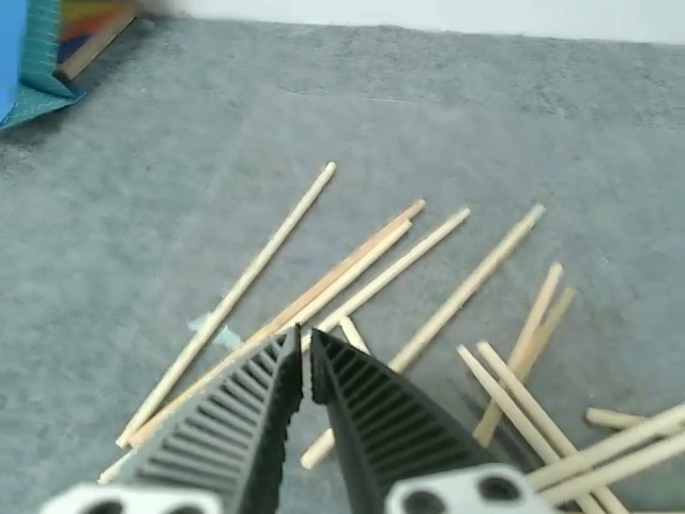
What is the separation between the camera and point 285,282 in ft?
0.83

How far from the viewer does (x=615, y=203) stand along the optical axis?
0.898 feet

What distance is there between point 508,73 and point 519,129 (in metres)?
0.06

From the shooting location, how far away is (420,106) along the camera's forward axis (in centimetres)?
33.8

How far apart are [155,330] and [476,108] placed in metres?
0.25

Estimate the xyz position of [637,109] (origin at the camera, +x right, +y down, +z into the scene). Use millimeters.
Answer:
(197, -98, 322)

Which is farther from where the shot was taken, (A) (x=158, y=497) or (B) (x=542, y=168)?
(B) (x=542, y=168)

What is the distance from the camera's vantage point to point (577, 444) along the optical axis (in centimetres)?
19.8

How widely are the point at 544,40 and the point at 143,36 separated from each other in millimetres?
332

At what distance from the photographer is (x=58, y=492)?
19.7cm

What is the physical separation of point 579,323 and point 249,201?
190mm

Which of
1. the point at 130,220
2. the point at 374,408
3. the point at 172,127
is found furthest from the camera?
the point at 172,127

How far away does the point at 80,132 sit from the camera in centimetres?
34.1

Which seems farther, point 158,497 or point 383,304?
point 383,304

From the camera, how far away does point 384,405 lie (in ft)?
0.32

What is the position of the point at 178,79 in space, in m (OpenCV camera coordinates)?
(-0.126, -0.137, 0.375)

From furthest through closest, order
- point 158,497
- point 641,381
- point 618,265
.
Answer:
point 618,265, point 641,381, point 158,497

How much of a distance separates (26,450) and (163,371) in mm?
63

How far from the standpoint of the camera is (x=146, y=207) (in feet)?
0.96

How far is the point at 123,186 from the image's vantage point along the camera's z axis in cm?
30.5

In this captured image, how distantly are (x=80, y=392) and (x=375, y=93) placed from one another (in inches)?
10.39

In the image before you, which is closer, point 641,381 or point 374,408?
point 374,408

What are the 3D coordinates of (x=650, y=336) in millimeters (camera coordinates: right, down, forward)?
(143, 37, 224)
